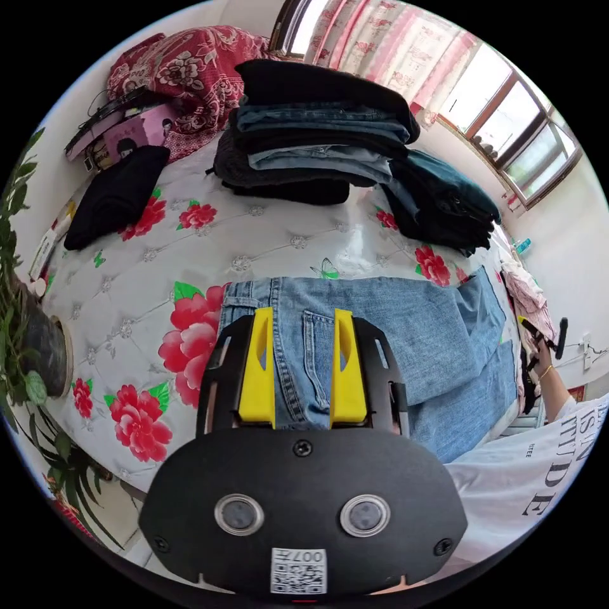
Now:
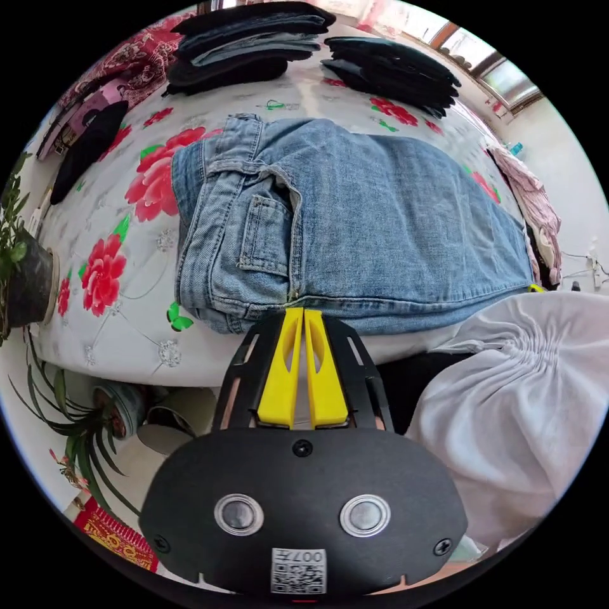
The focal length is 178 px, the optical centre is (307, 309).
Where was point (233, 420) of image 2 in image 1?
on the gripper
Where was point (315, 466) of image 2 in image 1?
on the gripper
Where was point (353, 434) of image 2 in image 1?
on the gripper
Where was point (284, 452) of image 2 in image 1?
on the gripper
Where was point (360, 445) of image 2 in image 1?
on the gripper
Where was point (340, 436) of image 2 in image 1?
on the gripper
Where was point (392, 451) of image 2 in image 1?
on the gripper
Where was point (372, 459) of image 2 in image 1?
on the gripper
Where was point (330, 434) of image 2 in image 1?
on the gripper
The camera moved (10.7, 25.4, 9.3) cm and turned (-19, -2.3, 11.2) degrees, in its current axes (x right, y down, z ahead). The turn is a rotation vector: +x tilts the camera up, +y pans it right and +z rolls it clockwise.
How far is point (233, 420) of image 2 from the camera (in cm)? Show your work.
Match in image 1: it moves with the camera, so can't triangulate
Estimated depth ≈ 5.8 cm
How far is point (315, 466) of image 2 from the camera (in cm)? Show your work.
Match in image 1: it moves with the camera, so can't triangulate
Estimated depth ≈ 4.2 cm
